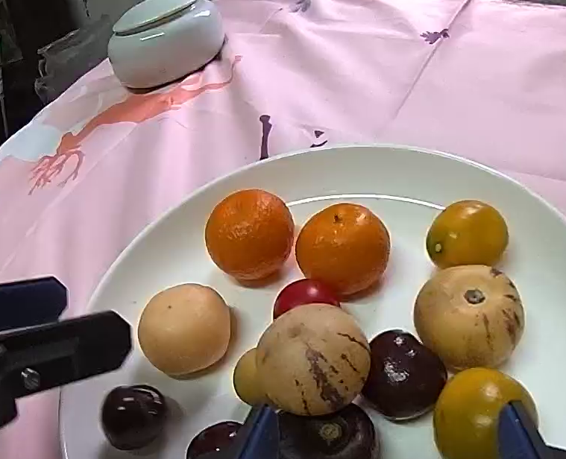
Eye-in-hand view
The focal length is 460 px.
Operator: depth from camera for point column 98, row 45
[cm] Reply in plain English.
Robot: The range from the camera to point column 98, row 45 is 104.2 cm.
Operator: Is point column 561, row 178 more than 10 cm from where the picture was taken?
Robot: yes
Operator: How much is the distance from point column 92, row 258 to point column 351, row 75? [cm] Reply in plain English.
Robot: As the crow flies, point column 92, row 258 to point column 351, row 75 is 27.0 cm.
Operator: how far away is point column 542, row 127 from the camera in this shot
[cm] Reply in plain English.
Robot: In this image, the depth of point column 542, row 127 is roughly 29.7 cm.
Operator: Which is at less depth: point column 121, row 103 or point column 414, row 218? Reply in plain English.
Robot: Comparing point column 121, row 103 and point column 414, row 218, the smaller distance from the camera belongs to point column 414, row 218.
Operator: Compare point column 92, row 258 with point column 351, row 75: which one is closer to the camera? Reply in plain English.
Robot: In the comparison between point column 92, row 258 and point column 351, row 75, the closer to the camera is point column 92, row 258.
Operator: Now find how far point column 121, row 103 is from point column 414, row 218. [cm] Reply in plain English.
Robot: From point column 414, row 218 to point column 121, row 103 it is 39.2 cm.
